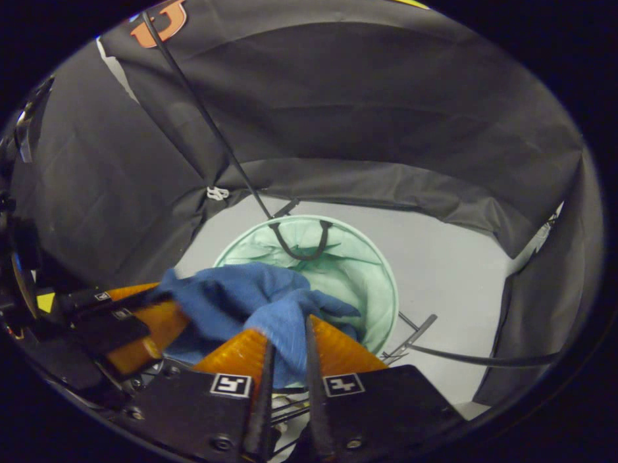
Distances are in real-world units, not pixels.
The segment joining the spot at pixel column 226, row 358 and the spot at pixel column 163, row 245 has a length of 114.3 cm.
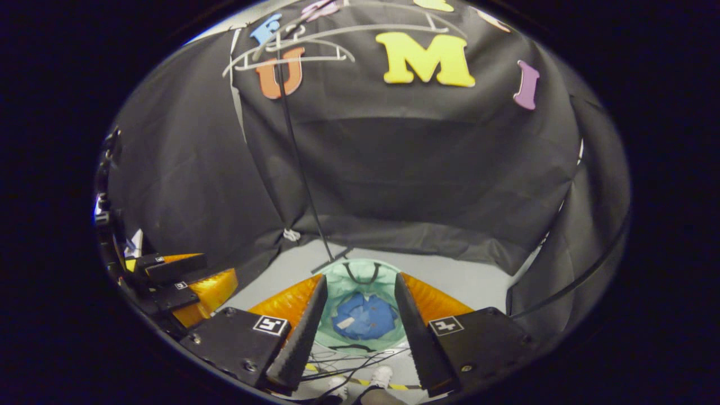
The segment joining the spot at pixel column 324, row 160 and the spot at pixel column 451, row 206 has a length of 66.2 cm.
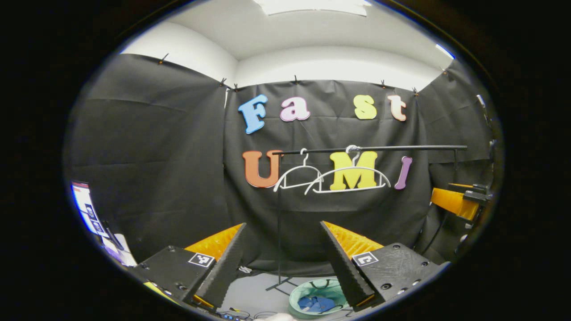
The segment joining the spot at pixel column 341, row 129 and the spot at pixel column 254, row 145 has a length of 60.1 cm.
